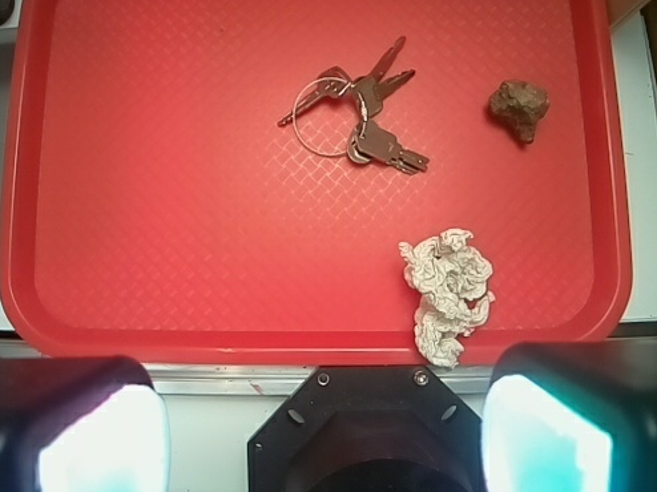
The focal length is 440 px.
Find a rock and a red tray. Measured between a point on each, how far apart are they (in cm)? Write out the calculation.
Rock: at (518, 105), depth ≈ 27.9 cm
Red tray: at (305, 346), depth ≈ 27.0 cm
Gap across the image ≈ 20.5 cm
Depth gap = 27.9 − 27.0 = 0.9 cm
Total distance = √(gap across the image² + depth gap²) = √(20.5² + 0.9²) = 20.5 cm
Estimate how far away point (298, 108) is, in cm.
29.7
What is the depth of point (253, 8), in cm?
30.8
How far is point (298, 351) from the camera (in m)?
0.269
